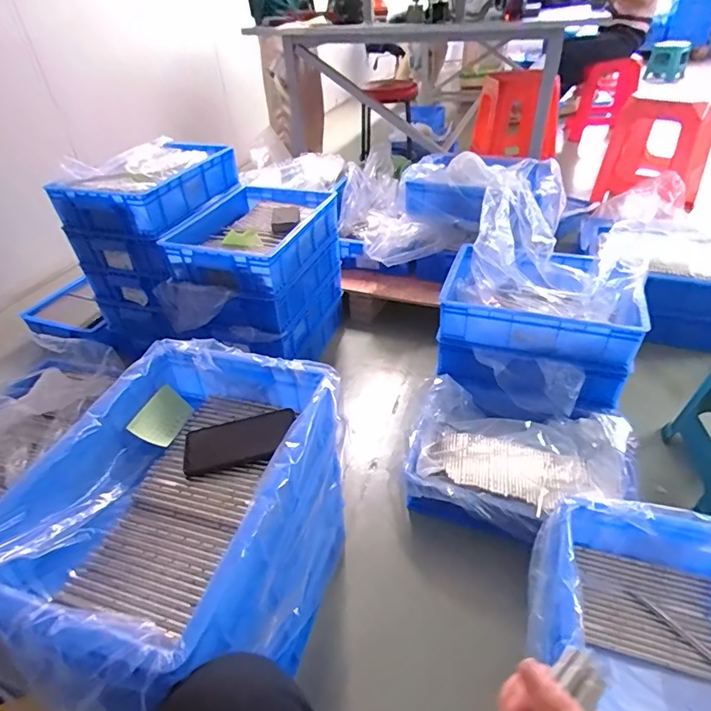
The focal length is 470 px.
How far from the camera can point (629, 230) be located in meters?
1.36

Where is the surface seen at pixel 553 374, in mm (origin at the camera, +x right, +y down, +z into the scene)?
(421, 41, 989)

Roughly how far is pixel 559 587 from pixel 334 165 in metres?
1.46

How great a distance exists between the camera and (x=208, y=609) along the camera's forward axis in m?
0.43

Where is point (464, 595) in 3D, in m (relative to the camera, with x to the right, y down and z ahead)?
(0.192, 0.425, 0.822)

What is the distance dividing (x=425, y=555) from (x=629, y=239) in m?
1.08

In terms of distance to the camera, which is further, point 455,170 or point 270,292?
point 455,170

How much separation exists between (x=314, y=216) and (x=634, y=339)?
77.0 centimetres

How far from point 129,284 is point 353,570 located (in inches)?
35.25

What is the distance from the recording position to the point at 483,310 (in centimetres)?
100.1

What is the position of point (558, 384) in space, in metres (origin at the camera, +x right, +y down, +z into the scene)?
(0.420, 0.060, 0.960)

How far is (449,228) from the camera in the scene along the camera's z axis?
1398mm

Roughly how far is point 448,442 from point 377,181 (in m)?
1.15

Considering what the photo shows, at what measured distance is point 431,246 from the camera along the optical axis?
1.42 metres

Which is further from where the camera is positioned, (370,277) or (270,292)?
(370,277)

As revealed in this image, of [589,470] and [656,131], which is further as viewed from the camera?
[656,131]

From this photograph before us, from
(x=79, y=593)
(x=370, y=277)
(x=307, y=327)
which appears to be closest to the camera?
(x=79, y=593)

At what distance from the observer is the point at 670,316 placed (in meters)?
1.26

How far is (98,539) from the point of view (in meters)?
0.61

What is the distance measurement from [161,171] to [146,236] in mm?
252

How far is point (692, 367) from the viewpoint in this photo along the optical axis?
1.29 metres

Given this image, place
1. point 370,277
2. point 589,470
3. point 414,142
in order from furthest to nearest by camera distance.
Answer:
point 414,142, point 370,277, point 589,470

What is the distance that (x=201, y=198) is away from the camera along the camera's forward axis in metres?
1.25
